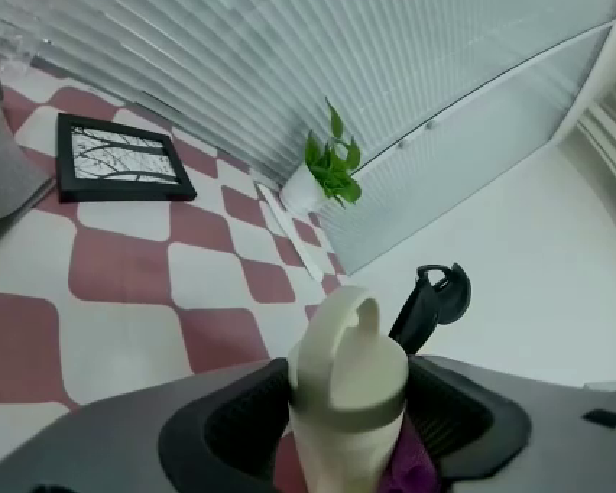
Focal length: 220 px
As seen in the photo, which lies farther from the camera: the cream bottle at pixel (346, 404) or the point at (451, 249)?
Answer:
The point at (451, 249).
Farther one, the point at (194, 130) or the point at (197, 308)?
Answer:
The point at (194, 130).
Could you tell me how far apart the cream bottle at pixel (346, 404) and the point at (451, 249) really are, in metres?
Answer:
1.635 m.
